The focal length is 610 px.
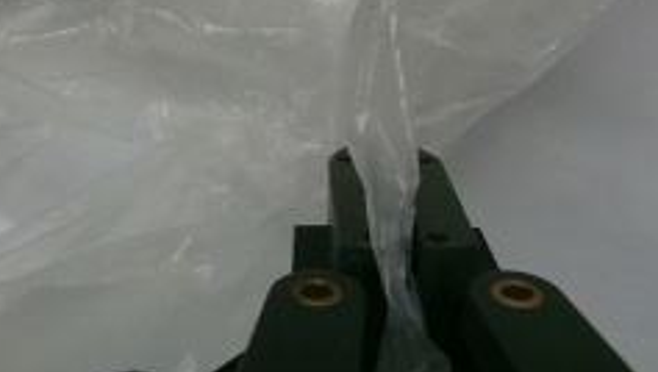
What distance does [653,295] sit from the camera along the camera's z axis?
150 mm

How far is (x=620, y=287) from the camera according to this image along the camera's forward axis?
0.152 metres

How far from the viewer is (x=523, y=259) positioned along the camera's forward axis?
0.157 meters

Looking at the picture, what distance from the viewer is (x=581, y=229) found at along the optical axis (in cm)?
15.7

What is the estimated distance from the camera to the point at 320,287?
73 millimetres
